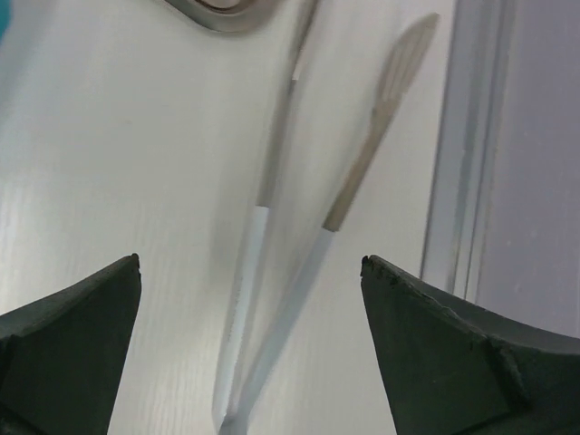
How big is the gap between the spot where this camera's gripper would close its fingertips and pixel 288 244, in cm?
10.8

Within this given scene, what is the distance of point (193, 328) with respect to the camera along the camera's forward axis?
23.8 centimetres

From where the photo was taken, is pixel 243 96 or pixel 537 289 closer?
pixel 243 96

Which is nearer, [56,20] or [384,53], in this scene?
[56,20]

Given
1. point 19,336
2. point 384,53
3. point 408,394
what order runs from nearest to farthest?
point 19,336, point 408,394, point 384,53

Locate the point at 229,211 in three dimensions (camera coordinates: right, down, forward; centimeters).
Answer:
(-3.8, -0.4, 24.3)

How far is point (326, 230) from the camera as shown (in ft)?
0.864

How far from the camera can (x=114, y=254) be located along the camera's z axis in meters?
0.223

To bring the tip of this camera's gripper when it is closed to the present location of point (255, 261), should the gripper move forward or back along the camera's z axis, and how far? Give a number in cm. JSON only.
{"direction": "forward", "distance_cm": 10.1}

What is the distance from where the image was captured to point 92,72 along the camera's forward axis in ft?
0.711

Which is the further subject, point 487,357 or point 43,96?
point 43,96

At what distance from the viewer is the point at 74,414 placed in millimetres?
88

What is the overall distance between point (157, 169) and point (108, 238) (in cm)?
5.0

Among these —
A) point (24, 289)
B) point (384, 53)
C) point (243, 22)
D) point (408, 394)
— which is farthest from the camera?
point (384, 53)

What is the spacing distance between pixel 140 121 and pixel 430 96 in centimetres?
19.9

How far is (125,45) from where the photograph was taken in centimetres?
22.2

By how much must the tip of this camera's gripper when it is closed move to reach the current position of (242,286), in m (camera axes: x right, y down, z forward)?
(-0.015, 0.027, 0.098)

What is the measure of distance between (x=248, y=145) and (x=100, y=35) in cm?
10.7

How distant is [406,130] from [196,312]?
0.187m

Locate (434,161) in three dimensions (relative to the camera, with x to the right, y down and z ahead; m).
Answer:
(0.102, -0.040, 0.289)

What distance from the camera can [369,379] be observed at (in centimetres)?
27.6

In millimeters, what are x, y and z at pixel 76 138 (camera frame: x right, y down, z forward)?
(-123, -46, 215)

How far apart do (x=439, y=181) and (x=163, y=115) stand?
0.199 m

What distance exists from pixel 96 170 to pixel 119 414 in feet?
0.481

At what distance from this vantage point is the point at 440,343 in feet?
0.294

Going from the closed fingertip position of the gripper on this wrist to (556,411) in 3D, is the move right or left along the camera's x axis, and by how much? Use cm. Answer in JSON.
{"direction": "right", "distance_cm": 5.5}

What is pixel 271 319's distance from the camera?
0.831ft
